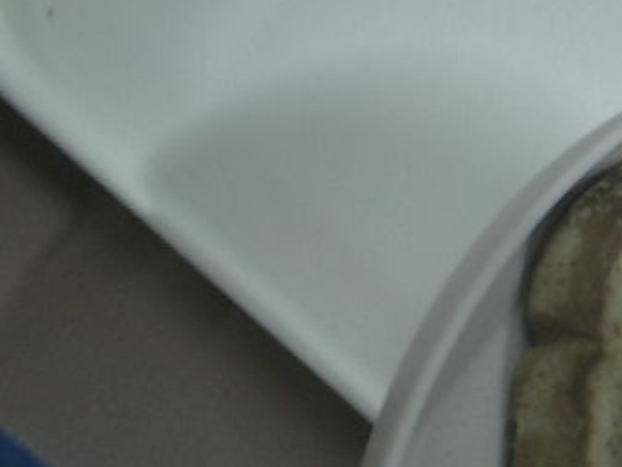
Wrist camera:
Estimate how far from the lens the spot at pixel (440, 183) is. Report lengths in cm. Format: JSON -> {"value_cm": 23}
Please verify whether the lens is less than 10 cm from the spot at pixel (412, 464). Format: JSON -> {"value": false}
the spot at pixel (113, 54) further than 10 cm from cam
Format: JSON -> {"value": true}
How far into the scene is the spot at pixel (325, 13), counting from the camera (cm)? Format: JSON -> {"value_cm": 21}
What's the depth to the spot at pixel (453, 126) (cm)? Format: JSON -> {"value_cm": 23}
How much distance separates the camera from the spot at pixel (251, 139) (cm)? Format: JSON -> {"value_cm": 21}
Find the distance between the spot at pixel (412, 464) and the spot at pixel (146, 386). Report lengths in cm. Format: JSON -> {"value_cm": 8}
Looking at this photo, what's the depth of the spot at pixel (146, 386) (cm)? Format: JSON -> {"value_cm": 21}
